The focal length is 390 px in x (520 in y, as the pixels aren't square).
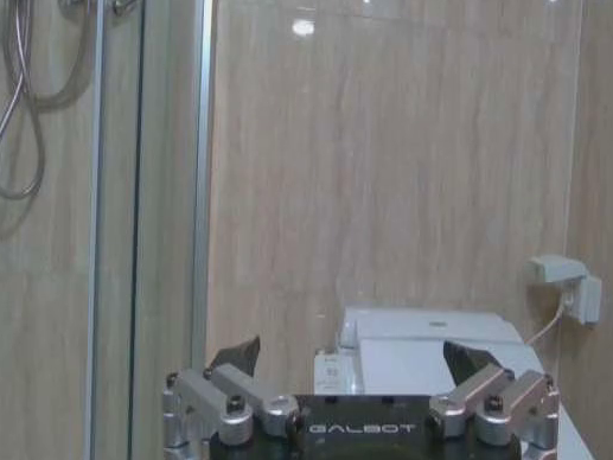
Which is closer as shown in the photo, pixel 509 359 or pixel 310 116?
pixel 509 359

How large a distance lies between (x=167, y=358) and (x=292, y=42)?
2.372 ft

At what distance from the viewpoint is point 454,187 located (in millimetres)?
1108

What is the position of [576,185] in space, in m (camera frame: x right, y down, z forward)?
(0.825, -0.102, 1.115)

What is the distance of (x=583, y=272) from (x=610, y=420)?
0.298m

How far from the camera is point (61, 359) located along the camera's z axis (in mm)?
1109

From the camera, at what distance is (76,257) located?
43.88 inches

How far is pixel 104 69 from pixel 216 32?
520mm

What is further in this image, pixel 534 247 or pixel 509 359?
pixel 534 247

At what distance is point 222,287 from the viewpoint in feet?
3.570

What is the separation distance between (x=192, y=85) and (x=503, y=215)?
0.919 metres

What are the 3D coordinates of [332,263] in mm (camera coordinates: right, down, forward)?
(73, 72, 1099)

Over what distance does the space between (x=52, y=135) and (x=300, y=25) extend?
719mm

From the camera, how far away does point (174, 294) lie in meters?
1.030

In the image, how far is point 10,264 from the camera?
3.639 feet

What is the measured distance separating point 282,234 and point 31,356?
0.727 m

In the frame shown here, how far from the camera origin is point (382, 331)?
838 mm

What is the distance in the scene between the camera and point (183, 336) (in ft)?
3.476

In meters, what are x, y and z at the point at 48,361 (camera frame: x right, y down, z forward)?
(-0.704, 0.269, 1.111)

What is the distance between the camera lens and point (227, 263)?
1091 millimetres
